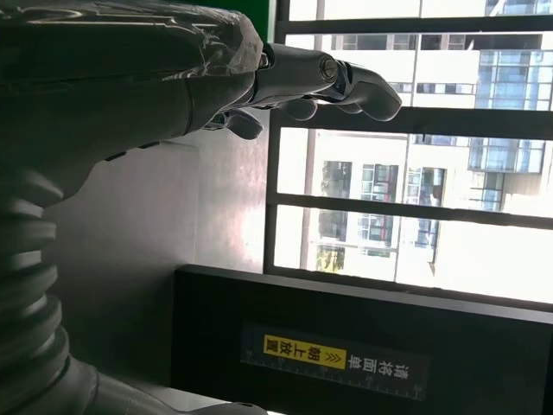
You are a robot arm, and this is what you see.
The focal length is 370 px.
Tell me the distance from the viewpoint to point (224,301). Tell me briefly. 15.5 inches, roughly.
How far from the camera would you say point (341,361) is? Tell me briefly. I'd estimate 13.9 inches.
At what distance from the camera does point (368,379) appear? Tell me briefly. Depth: 13.6 inches.
